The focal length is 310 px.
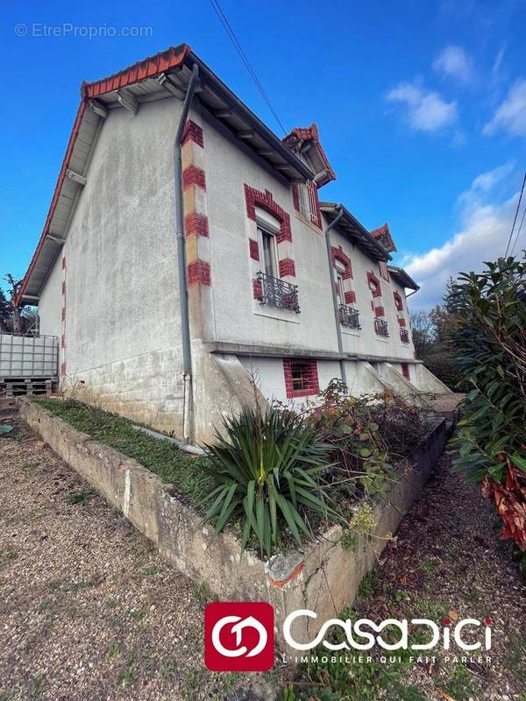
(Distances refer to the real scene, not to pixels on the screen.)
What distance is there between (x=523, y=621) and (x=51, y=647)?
3.15 m

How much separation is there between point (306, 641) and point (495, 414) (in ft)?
6.21

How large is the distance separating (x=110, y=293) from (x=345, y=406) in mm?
5733

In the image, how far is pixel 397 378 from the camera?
1043cm

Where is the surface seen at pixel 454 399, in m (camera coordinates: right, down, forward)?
(7.17, 1.82, 11.73)

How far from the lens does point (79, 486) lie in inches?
166

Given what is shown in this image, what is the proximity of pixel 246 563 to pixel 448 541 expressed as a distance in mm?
2224

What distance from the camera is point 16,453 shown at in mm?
5539

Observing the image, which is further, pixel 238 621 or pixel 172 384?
pixel 172 384

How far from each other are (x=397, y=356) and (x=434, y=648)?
454 inches

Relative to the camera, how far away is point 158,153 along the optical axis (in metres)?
5.67

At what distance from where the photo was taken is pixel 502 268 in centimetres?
236

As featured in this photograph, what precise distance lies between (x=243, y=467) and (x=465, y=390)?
186 centimetres

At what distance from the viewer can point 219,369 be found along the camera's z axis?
14.2ft

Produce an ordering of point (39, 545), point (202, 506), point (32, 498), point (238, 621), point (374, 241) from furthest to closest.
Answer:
point (374, 241), point (32, 498), point (39, 545), point (202, 506), point (238, 621)

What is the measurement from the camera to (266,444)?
2.30 metres

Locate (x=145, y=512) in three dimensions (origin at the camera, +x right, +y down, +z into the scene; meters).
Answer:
(-1.13, 1.57, 3.03)

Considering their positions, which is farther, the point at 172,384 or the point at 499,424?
the point at 172,384

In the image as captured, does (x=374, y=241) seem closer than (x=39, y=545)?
No

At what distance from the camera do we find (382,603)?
2.35 m

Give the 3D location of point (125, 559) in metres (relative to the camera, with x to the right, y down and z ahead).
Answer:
(-1.24, 1.88, 2.82)

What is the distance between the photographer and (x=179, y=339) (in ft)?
16.1

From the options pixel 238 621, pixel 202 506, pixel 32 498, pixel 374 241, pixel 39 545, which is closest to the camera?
pixel 238 621
